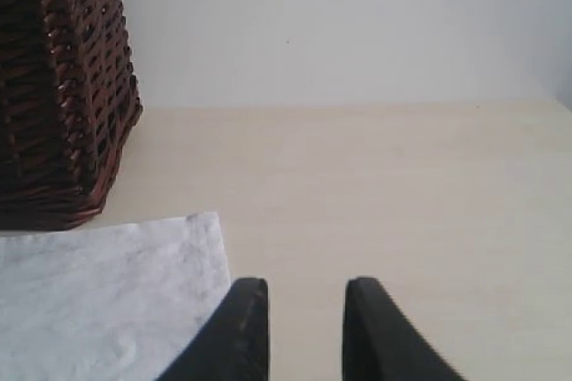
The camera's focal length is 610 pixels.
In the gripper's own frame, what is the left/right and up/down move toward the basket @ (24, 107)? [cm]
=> left: 18.8 cm, down: 4.9 cm
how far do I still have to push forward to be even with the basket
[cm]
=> 31.0 cm
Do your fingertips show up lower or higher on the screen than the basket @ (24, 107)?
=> lower
